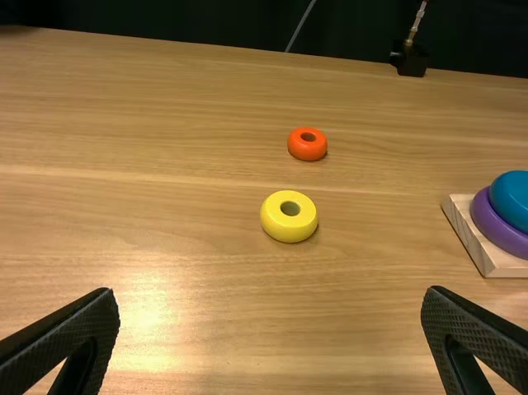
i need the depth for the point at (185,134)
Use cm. 35.6cm
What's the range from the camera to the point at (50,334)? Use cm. 6.4cm
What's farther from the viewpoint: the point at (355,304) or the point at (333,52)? the point at (333,52)
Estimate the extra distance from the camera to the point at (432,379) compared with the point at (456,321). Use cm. 13.0cm
